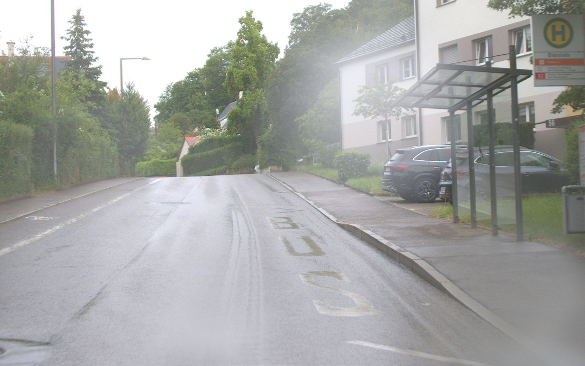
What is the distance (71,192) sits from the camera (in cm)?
3646

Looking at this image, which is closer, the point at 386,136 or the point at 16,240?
the point at 16,240

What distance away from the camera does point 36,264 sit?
14877 mm

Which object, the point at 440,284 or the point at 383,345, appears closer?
the point at 383,345

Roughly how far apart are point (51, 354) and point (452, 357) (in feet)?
10.3

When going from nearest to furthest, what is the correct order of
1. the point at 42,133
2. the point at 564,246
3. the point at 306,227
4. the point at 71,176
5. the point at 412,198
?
the point at 564,246
the point at 306,227
the point at 412,198
the point at 42,133
the point at 71,176

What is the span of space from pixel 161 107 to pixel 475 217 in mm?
51284

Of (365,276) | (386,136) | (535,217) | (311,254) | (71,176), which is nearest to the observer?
(365,276)

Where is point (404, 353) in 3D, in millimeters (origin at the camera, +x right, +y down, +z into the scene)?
(905, 1376, 8313)

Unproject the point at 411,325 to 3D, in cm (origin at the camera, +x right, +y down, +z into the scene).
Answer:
(114, 137, 989)

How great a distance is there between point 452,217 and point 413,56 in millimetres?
27648

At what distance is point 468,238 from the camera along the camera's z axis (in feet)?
56.0

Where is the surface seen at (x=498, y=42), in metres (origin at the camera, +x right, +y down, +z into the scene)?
(7.81, -5.09, 39.20)

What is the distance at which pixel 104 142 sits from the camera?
51.7 m

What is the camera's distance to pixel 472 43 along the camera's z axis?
40162 mm

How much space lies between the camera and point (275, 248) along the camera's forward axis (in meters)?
17.5

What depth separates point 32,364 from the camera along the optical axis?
7739mm

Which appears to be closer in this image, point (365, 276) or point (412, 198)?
point (365, 276)

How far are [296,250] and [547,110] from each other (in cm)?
2154

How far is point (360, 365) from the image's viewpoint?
7836 mm

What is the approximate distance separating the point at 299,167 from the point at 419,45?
25466 millimetres

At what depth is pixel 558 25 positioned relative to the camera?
1446 cm

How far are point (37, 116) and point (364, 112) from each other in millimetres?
14662
